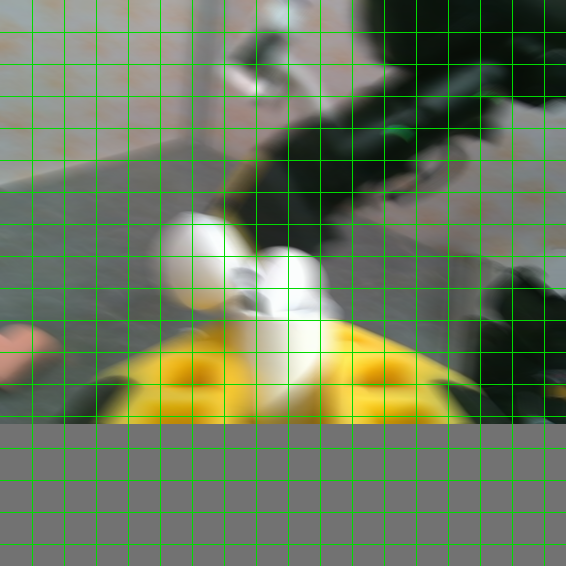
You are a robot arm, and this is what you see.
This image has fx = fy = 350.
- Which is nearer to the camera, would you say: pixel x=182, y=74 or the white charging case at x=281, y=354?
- The white charging case at x=281, y=354.
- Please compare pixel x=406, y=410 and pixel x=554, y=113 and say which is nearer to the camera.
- Pixel x=406, y=410.
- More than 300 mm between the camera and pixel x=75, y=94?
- Yes.
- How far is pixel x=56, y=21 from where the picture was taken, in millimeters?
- Roughly 556 mm.
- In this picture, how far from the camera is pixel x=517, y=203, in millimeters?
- Roughly 640 mm.
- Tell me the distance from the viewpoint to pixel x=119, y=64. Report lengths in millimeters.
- Roughly 684 mm.
